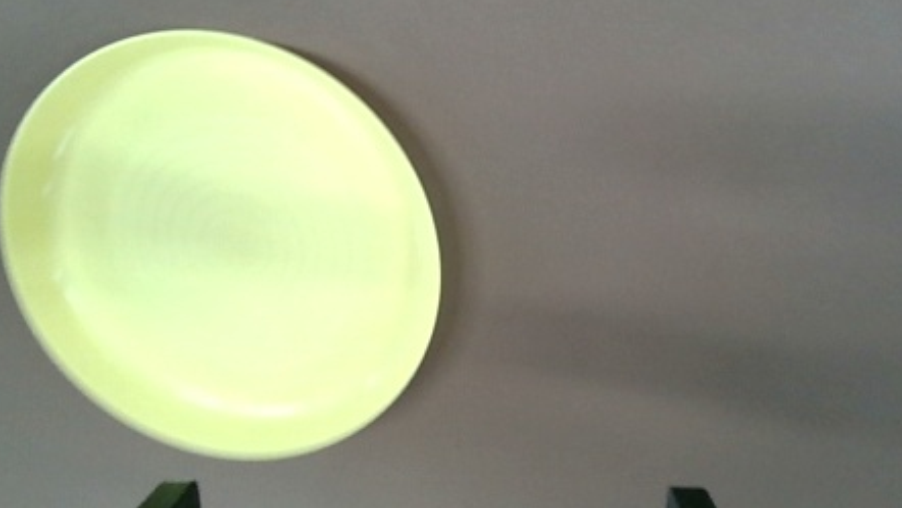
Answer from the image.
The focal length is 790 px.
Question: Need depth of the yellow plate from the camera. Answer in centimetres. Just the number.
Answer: 32.9

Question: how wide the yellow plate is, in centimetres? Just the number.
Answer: 18.5

